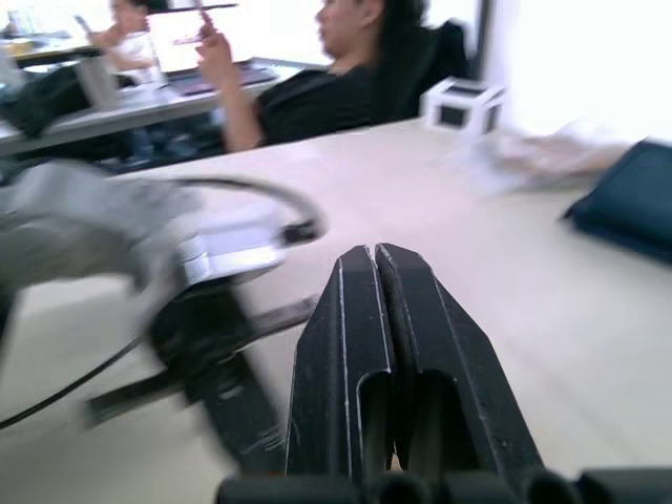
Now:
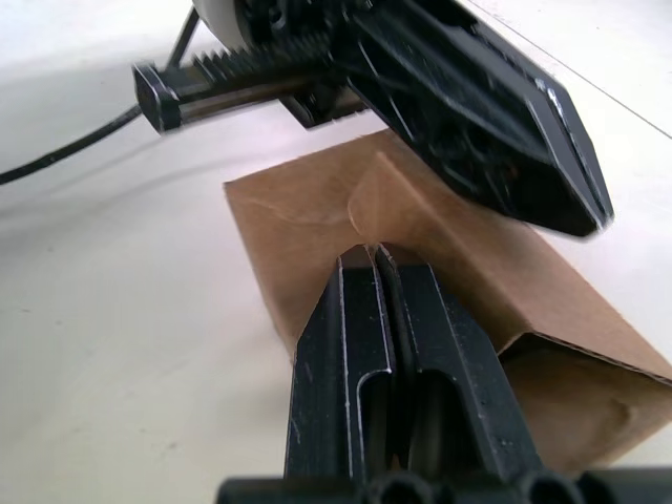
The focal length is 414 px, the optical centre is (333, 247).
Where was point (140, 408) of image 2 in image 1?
out of view
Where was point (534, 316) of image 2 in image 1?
out of view
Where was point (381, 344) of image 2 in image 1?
on the gripper
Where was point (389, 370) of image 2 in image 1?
on the gripper
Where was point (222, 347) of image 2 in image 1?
out of view
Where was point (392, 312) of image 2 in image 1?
on the gripper
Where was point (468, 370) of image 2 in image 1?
on the gripper
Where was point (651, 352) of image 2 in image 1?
out of view
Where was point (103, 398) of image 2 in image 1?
out of view
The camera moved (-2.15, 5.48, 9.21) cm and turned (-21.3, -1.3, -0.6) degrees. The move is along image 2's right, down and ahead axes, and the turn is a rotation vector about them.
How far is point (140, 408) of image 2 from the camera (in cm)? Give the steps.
Match in image 1: out of view, so can't triangulate
Estimated depth ≈ 12.6 cm
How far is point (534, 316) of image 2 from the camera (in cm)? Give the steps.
Match in image 1: out of view, so can't triangulate
Estimated depth ≈ 7.7 cm
